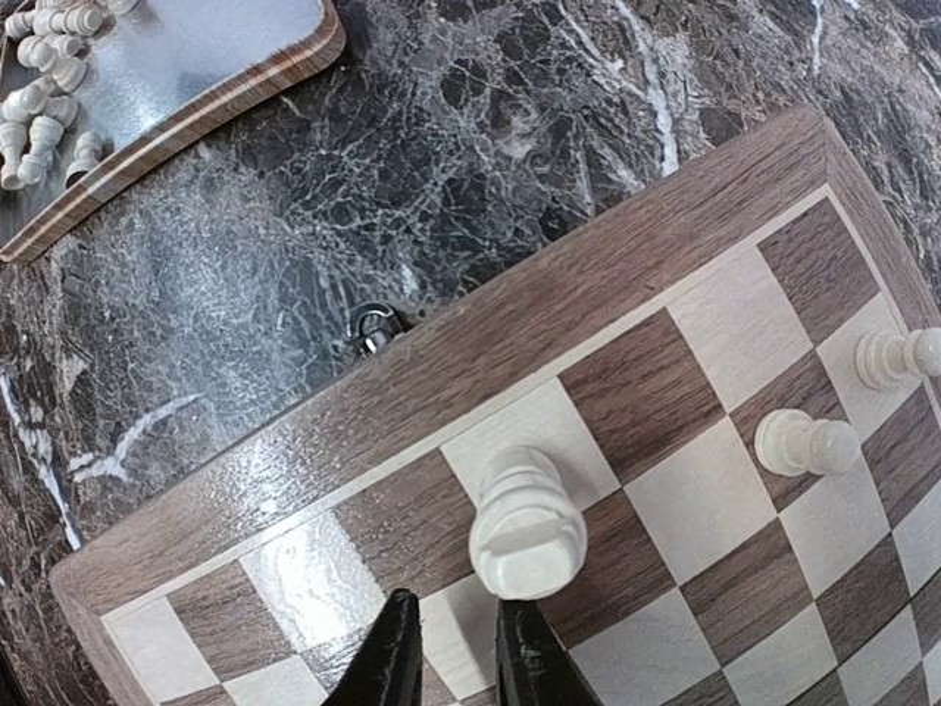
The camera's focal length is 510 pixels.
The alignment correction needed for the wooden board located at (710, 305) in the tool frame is 2.3 in to the right and 2.0 in up.
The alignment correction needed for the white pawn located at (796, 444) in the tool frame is 2.9 in to the right and 1.2 in up.
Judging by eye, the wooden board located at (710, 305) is 4.3 in from the camera.
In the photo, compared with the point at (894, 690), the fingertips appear higher.
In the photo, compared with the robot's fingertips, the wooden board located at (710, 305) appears higher.
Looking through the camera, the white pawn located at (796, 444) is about 3.6 in away.
